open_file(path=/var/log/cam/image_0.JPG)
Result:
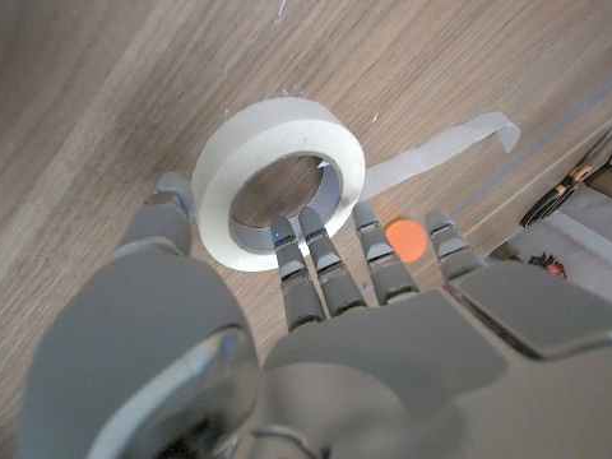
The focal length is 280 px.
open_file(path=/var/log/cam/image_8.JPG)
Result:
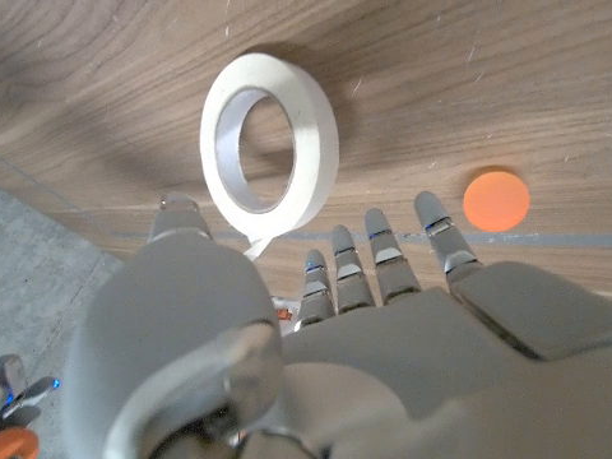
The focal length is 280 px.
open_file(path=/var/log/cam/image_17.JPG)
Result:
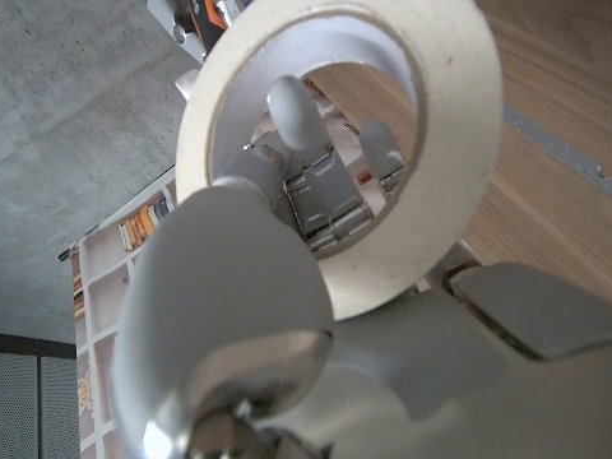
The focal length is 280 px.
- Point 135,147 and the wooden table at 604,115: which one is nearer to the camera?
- The wooden table at 604,115
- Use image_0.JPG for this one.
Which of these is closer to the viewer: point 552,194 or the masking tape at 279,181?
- The masking tape at 279,181
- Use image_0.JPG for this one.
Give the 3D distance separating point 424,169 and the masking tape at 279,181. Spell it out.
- Fourteen centimetres
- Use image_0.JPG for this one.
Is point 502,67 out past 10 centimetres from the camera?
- Yes
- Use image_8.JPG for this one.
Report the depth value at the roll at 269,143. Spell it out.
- Twenty-seven centimetres
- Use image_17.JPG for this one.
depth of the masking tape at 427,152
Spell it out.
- Eight centimetres
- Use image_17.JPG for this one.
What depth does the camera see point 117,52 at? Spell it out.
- Seventy-three centimetres
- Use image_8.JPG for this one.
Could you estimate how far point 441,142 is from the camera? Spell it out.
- Twenty-two centimetres
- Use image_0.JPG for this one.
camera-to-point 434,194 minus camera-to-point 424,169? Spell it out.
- Six centimetres
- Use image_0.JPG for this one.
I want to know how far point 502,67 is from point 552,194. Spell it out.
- Thirty-six centimetres
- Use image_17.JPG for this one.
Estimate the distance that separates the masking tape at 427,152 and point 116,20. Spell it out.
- Ninety-one centimetres
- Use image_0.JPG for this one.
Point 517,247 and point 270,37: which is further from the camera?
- Point 517,247
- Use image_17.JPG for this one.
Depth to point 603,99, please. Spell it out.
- Twenty-six centimetres
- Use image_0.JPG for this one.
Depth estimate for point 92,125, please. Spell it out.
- Thirteen centimetres
